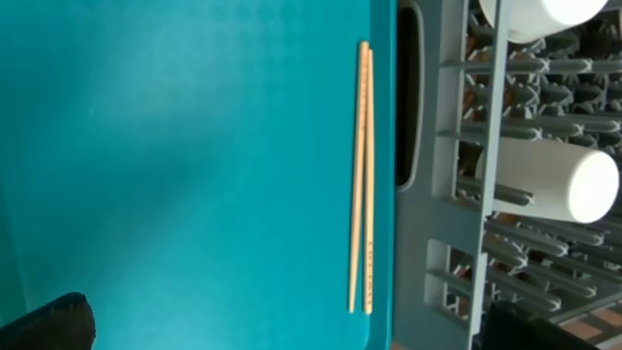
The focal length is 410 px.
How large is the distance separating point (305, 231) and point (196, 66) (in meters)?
0.16

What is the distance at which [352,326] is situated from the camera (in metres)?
0.39

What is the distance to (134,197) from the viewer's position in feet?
0.92

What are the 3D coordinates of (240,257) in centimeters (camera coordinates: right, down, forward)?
(-5.6, 6.5, 32.4)

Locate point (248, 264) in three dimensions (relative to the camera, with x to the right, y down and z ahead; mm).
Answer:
(-51, 72, 328)

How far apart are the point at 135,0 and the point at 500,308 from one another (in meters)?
0.27

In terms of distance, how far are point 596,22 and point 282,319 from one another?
436 millimetres

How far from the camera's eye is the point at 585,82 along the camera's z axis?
1.497ft

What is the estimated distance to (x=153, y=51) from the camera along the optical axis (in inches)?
10.54

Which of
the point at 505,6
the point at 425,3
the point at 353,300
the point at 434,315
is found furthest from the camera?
the point at 353,300

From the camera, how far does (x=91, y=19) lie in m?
0.25

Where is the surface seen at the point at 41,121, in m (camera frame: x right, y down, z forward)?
(-0.168, -0.033, 0.245)

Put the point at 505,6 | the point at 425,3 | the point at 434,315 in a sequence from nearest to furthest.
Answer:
the point at 505,6 < the point at 425,3 < the point at 434,315

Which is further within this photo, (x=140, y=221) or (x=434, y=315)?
(x=434, y=315)

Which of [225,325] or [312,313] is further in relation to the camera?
[312,313]

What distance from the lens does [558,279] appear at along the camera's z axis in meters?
0.47

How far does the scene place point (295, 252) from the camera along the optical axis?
34.6 centimetres

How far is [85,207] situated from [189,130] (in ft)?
0.28

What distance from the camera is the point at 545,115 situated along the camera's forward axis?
0.43 m

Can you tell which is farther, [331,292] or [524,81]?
[524,81]

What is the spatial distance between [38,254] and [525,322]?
282 millimetres

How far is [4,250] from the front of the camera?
24.4cm
